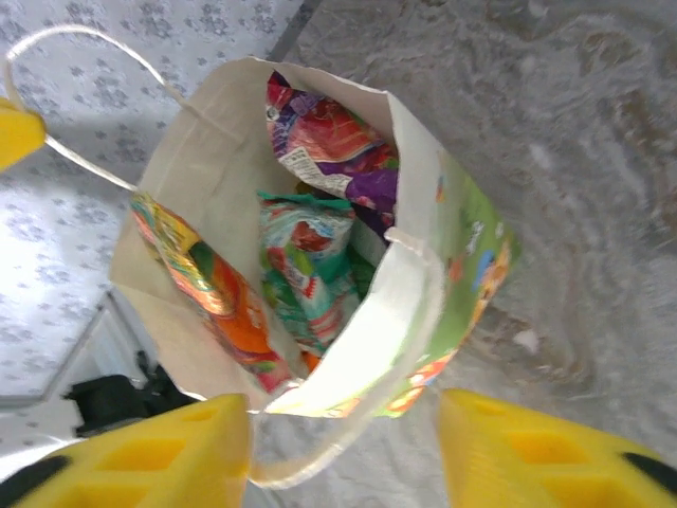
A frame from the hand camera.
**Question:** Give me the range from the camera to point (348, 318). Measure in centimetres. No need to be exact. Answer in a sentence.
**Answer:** The range from the camera to point (348, 318) is 27 cm.

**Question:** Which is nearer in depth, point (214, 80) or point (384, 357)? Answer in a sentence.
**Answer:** Between point (214, 80) and point (384, 357), the one more in the foreground is point (384, 357).

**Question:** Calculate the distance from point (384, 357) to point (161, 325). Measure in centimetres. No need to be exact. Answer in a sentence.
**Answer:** In the real scene, point (384, 357) and point (161, 325) are separated by 13 cm, point to point.

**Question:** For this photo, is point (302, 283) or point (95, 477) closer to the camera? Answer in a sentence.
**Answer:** Between point (302, 283) and point (95, 477), the lens is nearest to point (95, 477).

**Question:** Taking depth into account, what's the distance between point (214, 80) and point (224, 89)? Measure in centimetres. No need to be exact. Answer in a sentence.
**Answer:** The distance separating point (214, 80) and point (224, 89) is roughly 1 cm.

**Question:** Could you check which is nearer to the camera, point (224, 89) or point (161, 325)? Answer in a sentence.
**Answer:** Looking at point (224, 89) and point (161, 325), what sits nearer the lens is point (161, 325).

